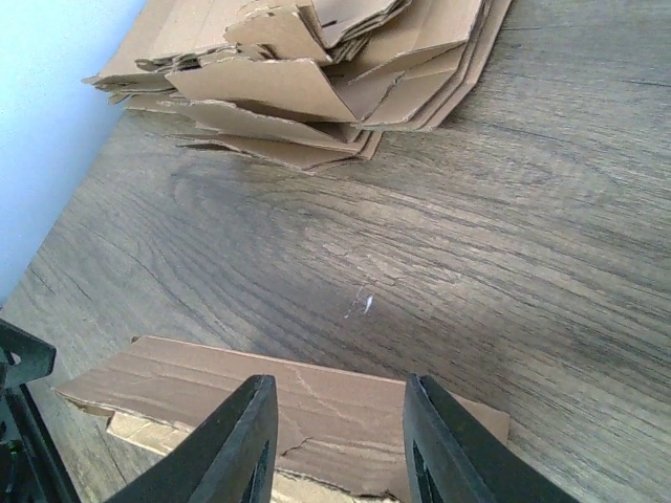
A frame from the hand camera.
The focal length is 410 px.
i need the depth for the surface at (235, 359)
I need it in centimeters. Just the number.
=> 19.3
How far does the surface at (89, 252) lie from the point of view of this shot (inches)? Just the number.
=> 19.1
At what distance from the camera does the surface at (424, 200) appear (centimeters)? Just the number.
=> 27.3
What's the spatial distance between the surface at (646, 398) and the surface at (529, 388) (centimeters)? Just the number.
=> 4.7
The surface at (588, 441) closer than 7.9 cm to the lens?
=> Nope
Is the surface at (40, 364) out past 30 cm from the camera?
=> Nope
